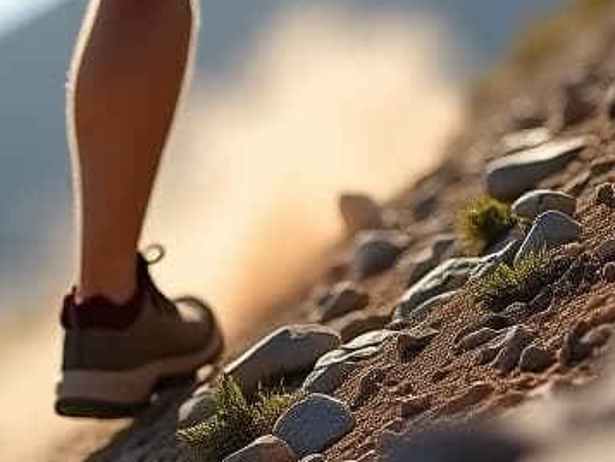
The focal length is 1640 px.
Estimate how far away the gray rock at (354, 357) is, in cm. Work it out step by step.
Edges: (306, 394), (384, 329)
Physical size: about 21.1 cm
Size in the image = sqrt((384 - 306)^2 + (394 - 329)^2) = 102 px
Distance = focal length * physical size / size in the image = 1640 * 21.1 / 102 = 339.3 cm
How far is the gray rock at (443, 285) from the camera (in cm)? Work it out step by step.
Edges: (394, 310), (481, 262)
Physical size: about 21.9 cm
Size in the image = sqrt((481 - 394)^2 + (310 - 262)^2) = 99 px
Distance = focal length * physical size / size in the image = 1640 * 21.9 / 99 = 362.8 cm
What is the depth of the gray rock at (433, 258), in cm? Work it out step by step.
Edges: (403, 276), (456, 240)
Physical size: about 15.7 cm
Size in the image = sqrt((456 - 403)^2 + (276 - 240)^2) = 64 px
Distance = focal length * physical size / size in the image = 1640 * 15.7 / 64 = 402.3 cm
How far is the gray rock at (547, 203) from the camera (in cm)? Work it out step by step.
Edges: (510, 209), (576, 199)
Physical size: about 14.8 cm
Size in the image = sqrt((576 - 510)^2 + (209 - 199)^2) = 67 px
Distance = focal length * physical size / size in the image = 1640 * 14.8 / 67 = 362.3 cm
